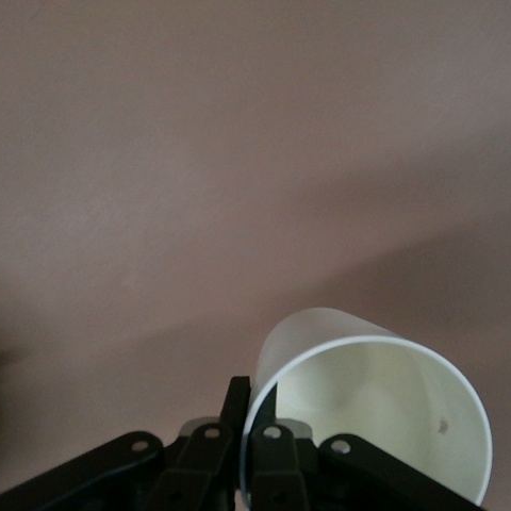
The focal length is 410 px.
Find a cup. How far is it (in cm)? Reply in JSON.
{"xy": [346, 377], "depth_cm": 20.7}
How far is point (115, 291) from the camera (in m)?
0.326
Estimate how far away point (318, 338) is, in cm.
13.1
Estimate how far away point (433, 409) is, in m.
0.154
